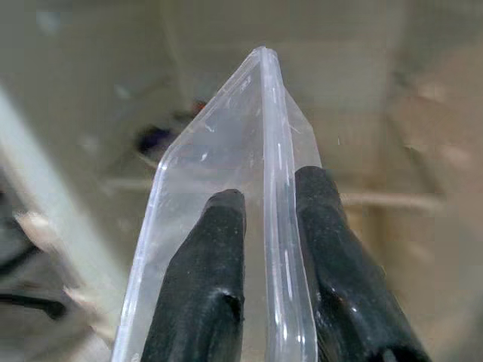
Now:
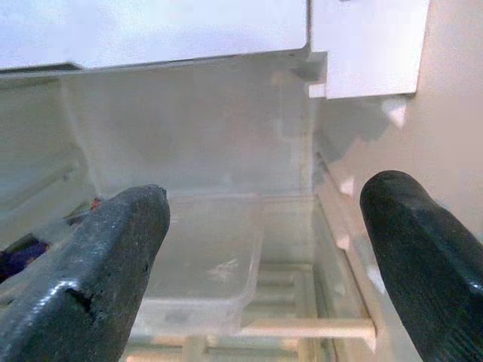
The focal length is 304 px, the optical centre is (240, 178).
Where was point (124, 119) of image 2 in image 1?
[219, 34]
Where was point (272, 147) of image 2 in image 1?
[350, 66]
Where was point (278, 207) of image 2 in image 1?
[345, 123]
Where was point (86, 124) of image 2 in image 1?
[184, 38]
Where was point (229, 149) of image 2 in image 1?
[310, 66]
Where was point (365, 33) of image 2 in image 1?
out of view
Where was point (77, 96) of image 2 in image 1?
[179, 11]
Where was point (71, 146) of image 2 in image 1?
[169, 58]
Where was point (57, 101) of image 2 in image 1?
[162, 14]
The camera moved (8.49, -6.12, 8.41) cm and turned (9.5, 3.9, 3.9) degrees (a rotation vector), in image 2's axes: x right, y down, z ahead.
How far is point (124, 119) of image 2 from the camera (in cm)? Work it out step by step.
Same point in image 1: (219, 34)
Lens distortion: small
Corrected for the turn = (219, 34) rotated by (-9.5, -3.9, -3.9) degrees = (192, 93)
Shift in x = 192 - 124 = 68 px
Pixels from centre = 192 - 240 = -48 px
Depth = (focal length × move right - pixels from centre × move ahead) / shift = (304 × 8.49 - (-48) × 8.41) / 68 = (2580.96 - (-403.68)) / 68 = 2984.64 / 68 = 43.9 cm
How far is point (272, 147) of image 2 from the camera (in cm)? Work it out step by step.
Same point in image 1: (350, 66)
Lens distortion: small
Corrected for the turn = (350, 66) rotated by (-9.5, -3.9, -3.9) degrees = (317, 116)
Shift in x = 317 - 272 = 45 px
Pixels from centre = 317 - 240 = 77 px
Depth = (focal length × move right - pixels from centre × move ahead) / shift = (304 × 8.49 - 77 × 8.41) / 45 = (2580.96 - 647.57) / 45 = 1933.39 / 45 = 43.0 cm
